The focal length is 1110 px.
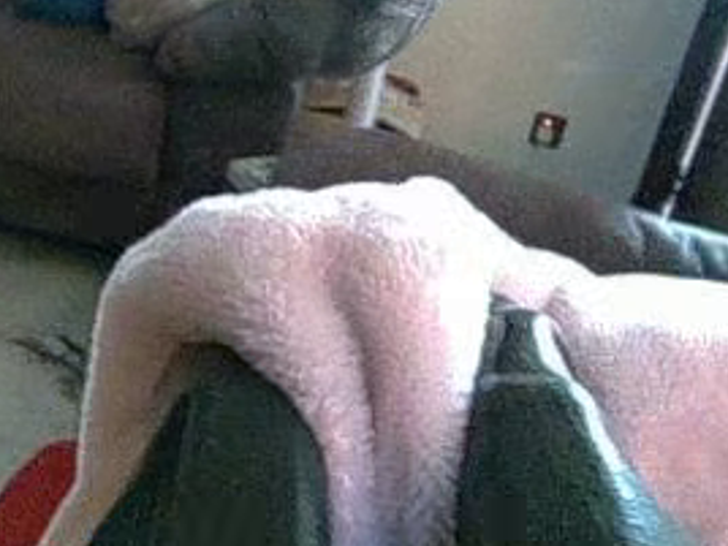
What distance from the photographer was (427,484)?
0.076m

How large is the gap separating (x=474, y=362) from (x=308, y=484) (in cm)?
2.0

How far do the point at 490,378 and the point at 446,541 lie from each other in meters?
0.013

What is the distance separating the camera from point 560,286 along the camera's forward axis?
0.107 metres

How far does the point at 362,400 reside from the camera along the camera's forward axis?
0.256 feet

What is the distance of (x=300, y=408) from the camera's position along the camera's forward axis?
0.247 ft

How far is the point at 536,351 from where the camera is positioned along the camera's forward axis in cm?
8.5

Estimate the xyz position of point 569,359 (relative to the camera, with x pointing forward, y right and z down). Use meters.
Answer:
(0.097, 0.018, 0.008)

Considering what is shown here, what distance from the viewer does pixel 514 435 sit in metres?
0.074

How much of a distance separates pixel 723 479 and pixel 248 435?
0.048 metres

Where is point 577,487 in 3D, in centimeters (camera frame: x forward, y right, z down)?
(6.9, 1.3, 1.3)

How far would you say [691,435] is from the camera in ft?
0.323

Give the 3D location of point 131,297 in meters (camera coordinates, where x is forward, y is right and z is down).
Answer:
(0.089, -0.019, 0.002)

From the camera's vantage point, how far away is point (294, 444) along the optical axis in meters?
0.071

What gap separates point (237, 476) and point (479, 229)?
4.4 cm

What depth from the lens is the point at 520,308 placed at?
0.095 meters
